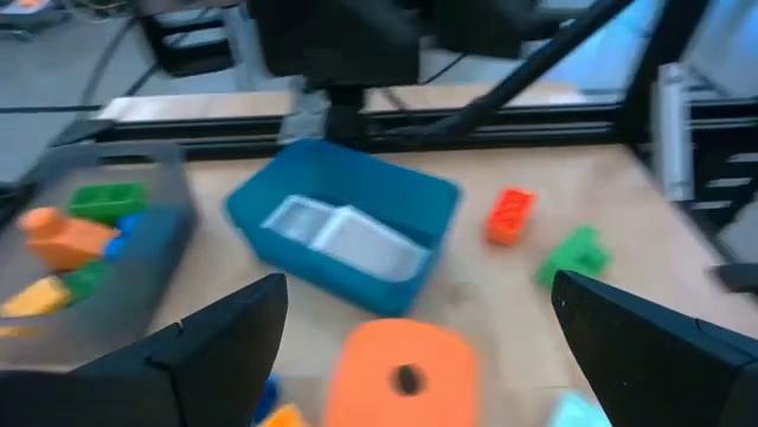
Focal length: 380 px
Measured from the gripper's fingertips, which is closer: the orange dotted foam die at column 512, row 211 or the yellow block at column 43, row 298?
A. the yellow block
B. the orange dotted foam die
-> B
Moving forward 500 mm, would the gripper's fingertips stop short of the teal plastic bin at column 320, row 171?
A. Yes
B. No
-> B
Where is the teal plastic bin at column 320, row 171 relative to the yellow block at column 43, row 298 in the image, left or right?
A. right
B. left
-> A
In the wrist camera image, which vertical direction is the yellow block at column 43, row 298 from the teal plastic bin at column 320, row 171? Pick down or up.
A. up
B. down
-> B
